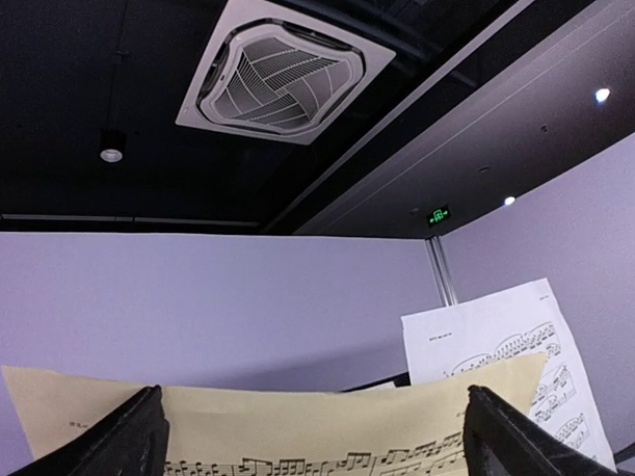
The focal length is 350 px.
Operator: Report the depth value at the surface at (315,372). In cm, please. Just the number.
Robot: 56.9
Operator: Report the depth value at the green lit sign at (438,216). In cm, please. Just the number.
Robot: 386.3
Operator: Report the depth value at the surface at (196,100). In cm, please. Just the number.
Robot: 180.0
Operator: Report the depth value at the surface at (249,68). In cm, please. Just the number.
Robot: 165.3
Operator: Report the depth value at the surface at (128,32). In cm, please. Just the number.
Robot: 191.4
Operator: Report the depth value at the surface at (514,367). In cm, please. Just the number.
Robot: 13.3
